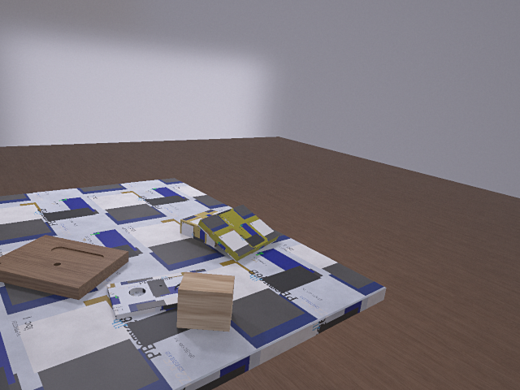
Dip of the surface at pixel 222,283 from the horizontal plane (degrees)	0
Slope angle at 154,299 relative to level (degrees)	0
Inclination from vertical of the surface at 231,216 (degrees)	66
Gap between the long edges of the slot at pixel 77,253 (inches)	1.0
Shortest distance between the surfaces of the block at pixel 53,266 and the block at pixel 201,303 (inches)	6.4
